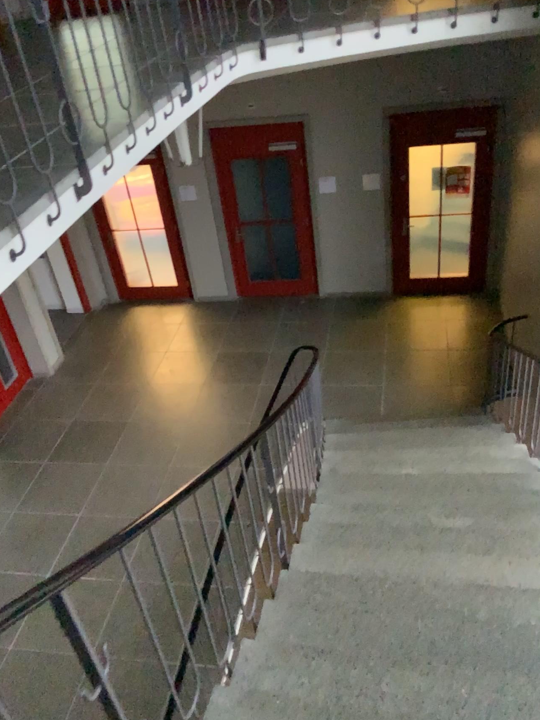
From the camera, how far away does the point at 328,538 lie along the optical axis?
368 centimetres

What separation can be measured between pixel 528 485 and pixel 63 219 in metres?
3.44

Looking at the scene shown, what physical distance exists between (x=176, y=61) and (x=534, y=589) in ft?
10.9

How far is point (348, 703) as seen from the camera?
7.45ft

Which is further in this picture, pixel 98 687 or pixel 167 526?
pixel 167 526

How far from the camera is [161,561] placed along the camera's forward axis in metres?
1.91

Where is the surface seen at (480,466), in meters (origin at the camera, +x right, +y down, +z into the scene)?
(1.54, 0.78, 4.88)

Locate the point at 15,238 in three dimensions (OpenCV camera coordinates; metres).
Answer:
(-0.93, -0.45, 2.45)

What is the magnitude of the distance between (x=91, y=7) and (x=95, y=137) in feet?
1.77

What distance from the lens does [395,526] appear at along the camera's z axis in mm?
3838

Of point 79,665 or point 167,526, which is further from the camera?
point 167,526

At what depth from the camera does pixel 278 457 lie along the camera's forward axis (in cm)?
358

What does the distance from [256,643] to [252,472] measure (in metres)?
0.67

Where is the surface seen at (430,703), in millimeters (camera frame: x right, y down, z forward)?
(541, 1158, 2275)

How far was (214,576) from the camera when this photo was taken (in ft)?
7.76

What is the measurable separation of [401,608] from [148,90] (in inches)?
111

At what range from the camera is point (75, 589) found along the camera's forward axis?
1459 mm

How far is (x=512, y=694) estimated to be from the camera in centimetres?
235

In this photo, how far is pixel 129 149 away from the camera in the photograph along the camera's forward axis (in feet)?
11.3

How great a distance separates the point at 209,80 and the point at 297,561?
2933 mm
